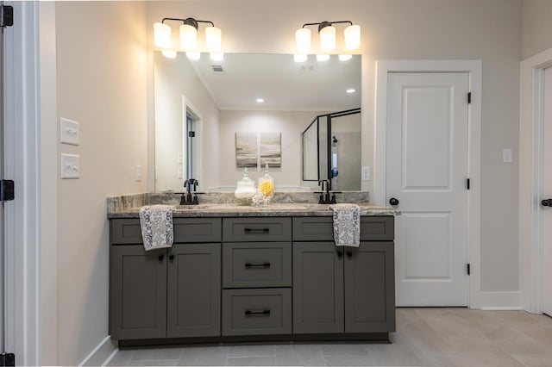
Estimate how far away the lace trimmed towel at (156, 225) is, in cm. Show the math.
Edge pixels: (157, 204), (157, 249)
True size ≈ 27.5 cm
Apparent size = 249 − 204 = 45 px
Focal length ≈ 300 px
Depth = focal length × true size / apparent size = 300 × 27.5 / 45 = 183.3 cm
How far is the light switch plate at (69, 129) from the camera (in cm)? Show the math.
Edge pixels: (69, 119), (69, 144)
True size ≈ 12.6 cm
Apparent size = 144 − 119 = 25 px
Depth = focal length × true size / apparent size = 300 × 12.6 / 25 = 151.2 cm
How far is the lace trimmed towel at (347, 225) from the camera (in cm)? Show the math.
Edge pixels: (345, 203), (345, 246)
True size ≈ 27.3 cm
Apparent size = 246 − 203 = 43 px
Depth = focal length × true size / apparent size = 300 × 27.3 / 43 = 190.5 cm
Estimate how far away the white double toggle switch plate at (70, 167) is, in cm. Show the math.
Edge pixels: (70, 153), (70, 179)
True size ≈ 12.5 cm
Apparent size = 179 − 153 = 26 px
Depth = focal length × true size / apparent size = 300 × 12.5 / 26 = 144.2 cm
